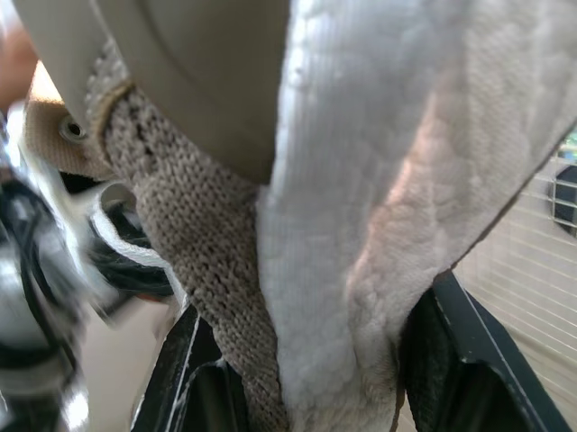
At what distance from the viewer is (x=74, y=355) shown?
11.16 inches

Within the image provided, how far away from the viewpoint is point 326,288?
58 millimetres

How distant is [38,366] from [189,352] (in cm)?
26.9

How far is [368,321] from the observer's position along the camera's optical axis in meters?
0.063

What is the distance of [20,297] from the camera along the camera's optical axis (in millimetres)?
224

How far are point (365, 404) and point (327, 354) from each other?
0.018 meters

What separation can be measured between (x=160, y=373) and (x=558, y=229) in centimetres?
47.2

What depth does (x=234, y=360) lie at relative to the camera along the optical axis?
0.201 ft

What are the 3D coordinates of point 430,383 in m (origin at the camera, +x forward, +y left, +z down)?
(0.066, -0.027, 0.031)

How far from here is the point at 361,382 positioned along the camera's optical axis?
6.8 centimetres

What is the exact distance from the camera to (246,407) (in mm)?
65

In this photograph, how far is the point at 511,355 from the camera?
61 millimetres

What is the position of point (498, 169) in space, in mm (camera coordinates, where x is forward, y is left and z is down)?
(61, -37, -9)

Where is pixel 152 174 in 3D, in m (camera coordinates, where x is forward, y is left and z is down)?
(0.057, 0.022, -0.007)

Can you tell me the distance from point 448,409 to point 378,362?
0.014 m

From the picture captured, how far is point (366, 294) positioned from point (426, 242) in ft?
0.045

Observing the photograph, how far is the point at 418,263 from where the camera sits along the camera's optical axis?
0.201 ft

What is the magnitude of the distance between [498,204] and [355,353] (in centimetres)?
3.8
